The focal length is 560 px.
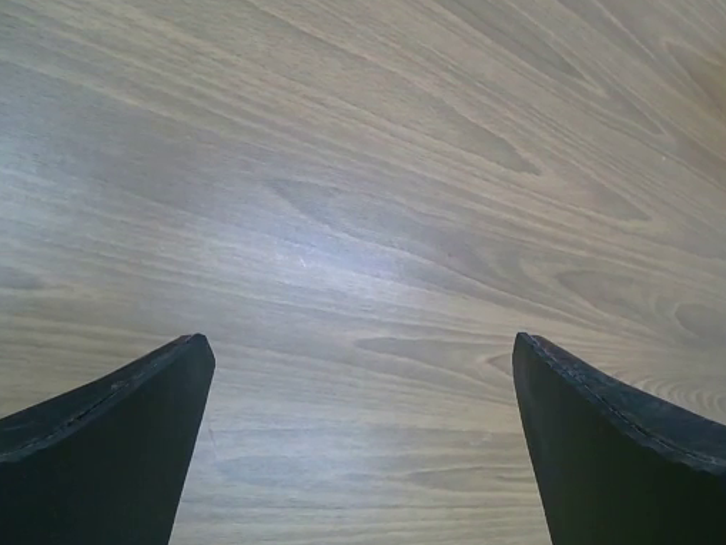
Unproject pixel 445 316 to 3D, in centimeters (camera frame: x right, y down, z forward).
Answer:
(4.9, 2.6, 32.7)

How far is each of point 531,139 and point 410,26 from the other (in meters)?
0.110

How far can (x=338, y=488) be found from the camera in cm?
29.2

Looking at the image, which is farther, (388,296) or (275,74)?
(388,296)

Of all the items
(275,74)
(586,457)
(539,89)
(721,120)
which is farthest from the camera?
(721,120)

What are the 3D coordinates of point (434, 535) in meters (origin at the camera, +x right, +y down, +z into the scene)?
(0.042, 0.156, 0.325)

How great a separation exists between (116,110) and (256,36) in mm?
74

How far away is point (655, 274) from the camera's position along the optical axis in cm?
44.1

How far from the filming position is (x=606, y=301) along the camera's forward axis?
409 mm

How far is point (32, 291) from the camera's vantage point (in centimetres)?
21.9

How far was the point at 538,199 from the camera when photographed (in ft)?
1.204

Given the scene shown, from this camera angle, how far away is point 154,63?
0.793ft

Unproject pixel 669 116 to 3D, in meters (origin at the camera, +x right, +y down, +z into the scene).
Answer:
(0.251, -0.128, 0.448)

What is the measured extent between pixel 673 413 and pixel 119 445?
0.096 metres

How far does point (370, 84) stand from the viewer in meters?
0.298

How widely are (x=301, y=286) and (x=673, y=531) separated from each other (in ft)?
0.732

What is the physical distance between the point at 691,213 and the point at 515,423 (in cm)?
25.9

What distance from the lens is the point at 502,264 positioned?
351mm

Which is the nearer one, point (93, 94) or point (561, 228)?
point (93, 94)

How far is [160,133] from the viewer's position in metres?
0.244

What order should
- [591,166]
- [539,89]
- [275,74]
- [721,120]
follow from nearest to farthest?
[275,74], [539,89], [591,166], [721,120]

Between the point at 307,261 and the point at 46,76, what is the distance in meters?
0.133
